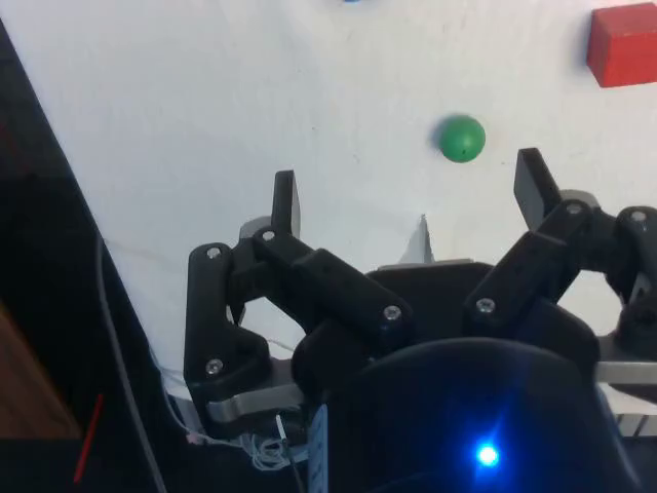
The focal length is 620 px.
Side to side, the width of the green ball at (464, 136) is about 42 mm.
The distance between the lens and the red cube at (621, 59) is 514 mm.
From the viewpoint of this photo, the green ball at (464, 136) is 582 mm away.
